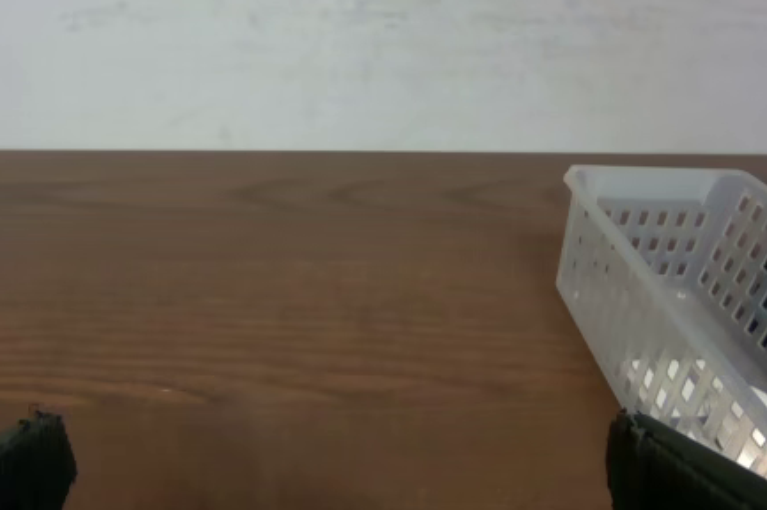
- Does the TCP fall short of the white bin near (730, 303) after 40 cm along its heading? Format: JSON
- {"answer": false}
- what sideways move puts the gripper in line with the white bin (cm)? Format: JSON Use signs: + is right.
- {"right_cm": 26.6}
